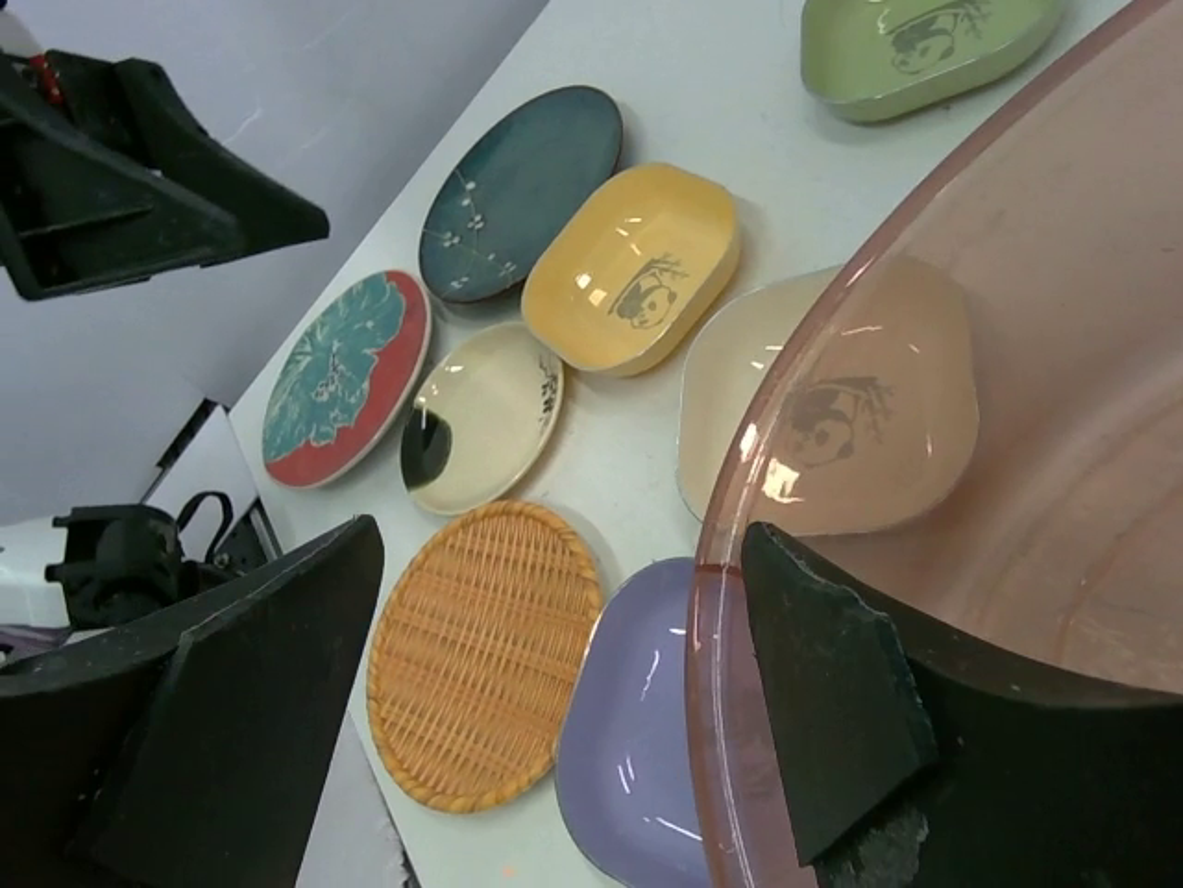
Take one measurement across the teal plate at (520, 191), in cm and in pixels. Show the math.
Physical size ≈ 21.4 cm
Opposite edges: (432, 291), (601, 91)
Size in pixels = sqrt((601 - 432)^2 + (291 - 91)^2) = 262 px
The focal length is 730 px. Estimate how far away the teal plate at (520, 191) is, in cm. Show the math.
Depth = focal length * physical size / size in pixels = 730 * 21.4 / 262 = 59.6 cm
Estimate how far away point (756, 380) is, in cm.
40.3
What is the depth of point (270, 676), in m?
0.098
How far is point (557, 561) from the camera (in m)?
0.417
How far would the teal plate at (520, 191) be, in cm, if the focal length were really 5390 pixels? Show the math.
Depth = focal length * physical size / size in pixels = 5390 * 21.4 / 262 = 440.3 cm
